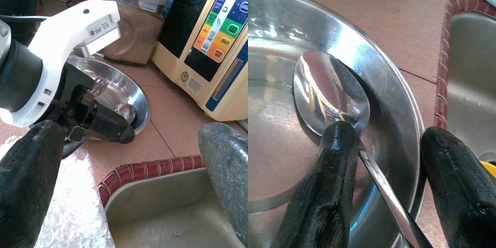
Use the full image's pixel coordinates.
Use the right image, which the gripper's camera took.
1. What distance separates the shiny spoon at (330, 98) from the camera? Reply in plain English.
In this image, the depth of the shiny spoon at (330, 98) is roughly 0.120 m.
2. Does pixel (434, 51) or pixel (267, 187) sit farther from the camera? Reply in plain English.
Of pixel (434, 51) and pixel (267, 187), the camera is farther from pixel (434, 51).
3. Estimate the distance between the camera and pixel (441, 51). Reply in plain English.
The distance between the camera and pixel (441, 51) comes out to 0.199 m.
